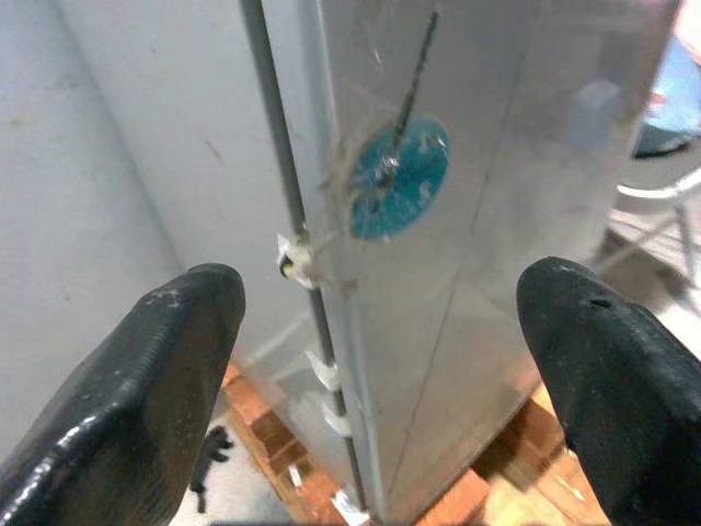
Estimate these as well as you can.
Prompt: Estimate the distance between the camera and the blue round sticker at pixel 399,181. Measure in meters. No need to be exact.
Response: 0.25

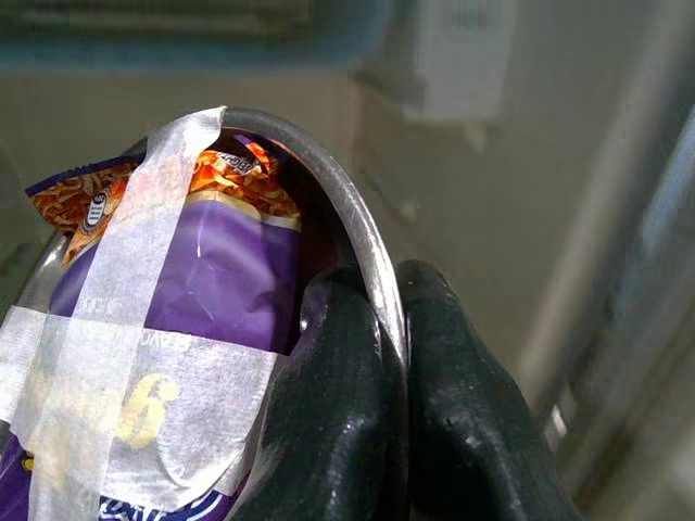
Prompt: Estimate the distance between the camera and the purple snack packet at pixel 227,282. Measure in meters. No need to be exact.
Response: 0.11

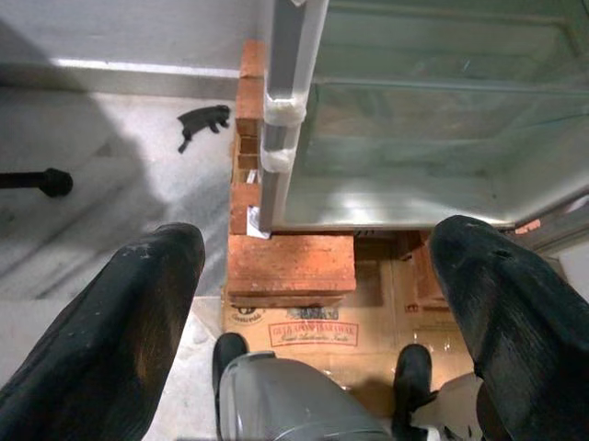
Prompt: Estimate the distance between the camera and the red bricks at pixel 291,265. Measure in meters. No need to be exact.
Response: 0.60

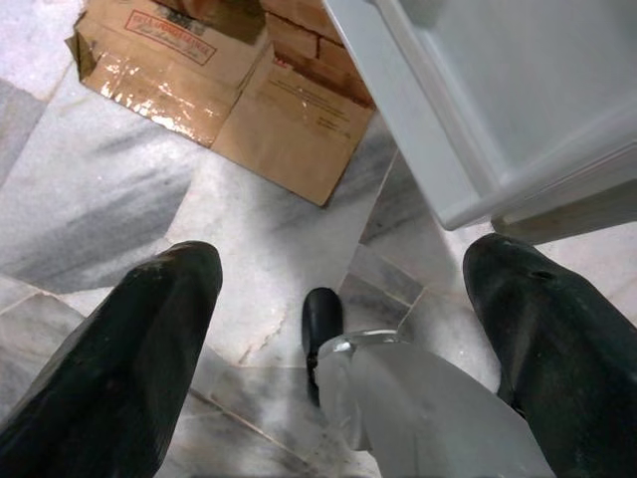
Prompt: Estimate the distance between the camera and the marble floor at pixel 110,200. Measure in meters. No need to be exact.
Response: 0.69

